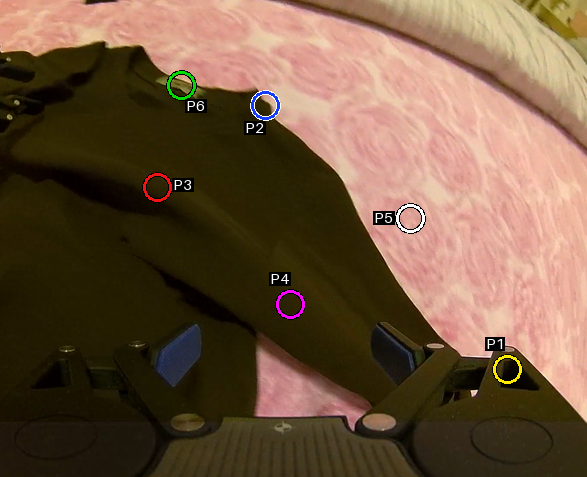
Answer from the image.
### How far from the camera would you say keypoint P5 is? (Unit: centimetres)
32.1 centimeters

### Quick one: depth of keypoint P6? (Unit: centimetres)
31.4 centimeters

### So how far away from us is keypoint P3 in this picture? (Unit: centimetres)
22.8 centimeters

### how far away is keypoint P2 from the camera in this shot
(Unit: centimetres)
31.2 centimeters

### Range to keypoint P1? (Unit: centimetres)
7.3 centimeters

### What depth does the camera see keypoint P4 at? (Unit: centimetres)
22.6 centimeters

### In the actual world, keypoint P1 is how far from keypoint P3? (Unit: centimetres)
24.1 centimeters

